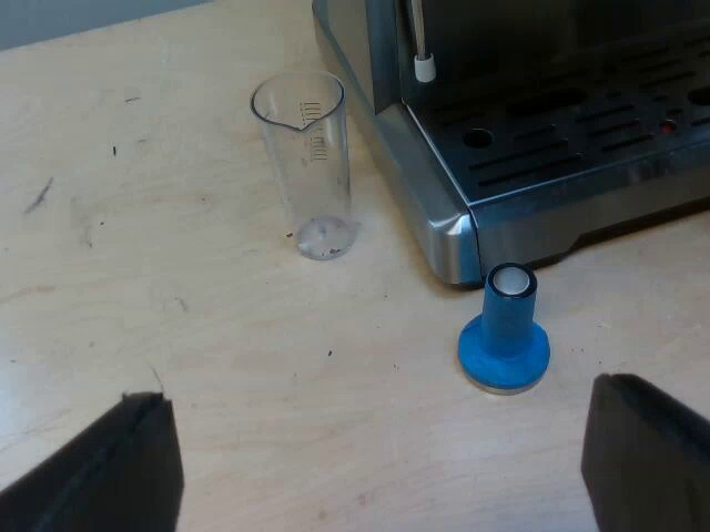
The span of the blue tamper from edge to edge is 4.2 cm.
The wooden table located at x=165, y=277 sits 45.0 cm from the camera.
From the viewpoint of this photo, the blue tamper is 35.0 cm away.
